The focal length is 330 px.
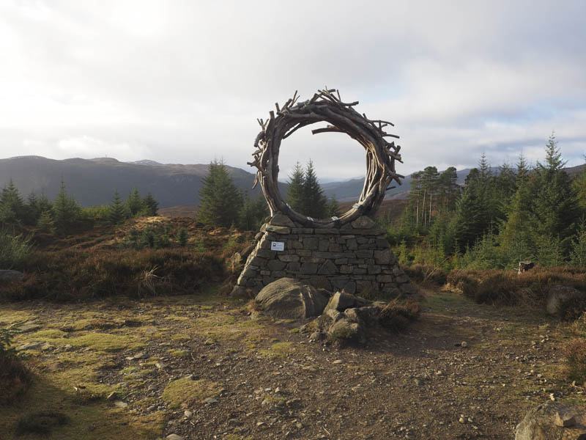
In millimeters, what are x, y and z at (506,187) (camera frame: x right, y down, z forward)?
(27073, -4133, 41281)

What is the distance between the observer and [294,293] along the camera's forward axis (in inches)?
278

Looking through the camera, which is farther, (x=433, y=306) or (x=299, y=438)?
(x=433, y=306)

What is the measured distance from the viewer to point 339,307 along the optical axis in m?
6.29

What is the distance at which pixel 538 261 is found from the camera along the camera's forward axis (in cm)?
1349

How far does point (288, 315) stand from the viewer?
6754mm

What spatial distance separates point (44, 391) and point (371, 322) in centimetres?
484

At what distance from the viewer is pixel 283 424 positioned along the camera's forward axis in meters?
3.32

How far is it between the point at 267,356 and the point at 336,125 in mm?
6698

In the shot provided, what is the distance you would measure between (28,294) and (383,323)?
26.4ft

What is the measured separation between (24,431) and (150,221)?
2223 centimetres

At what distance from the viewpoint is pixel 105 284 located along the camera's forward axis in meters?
8.16

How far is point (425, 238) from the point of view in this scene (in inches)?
1073

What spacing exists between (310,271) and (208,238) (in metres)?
12.4

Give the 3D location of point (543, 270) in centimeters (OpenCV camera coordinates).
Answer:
(700, 142, 911)

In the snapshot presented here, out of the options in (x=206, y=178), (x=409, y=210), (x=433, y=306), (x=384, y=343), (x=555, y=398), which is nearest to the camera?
(x=555, y=398)

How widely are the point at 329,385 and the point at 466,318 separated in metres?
4.45

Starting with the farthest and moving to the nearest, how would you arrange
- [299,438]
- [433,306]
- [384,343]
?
1. [433,306]
2. [384,343]
3. [299,438]

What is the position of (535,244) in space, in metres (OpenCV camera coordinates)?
(12.40, 1.25, 16.62)

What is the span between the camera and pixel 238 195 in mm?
32906

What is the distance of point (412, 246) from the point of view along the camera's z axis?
83.7 feet

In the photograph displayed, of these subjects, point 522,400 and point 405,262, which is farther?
point 405,262
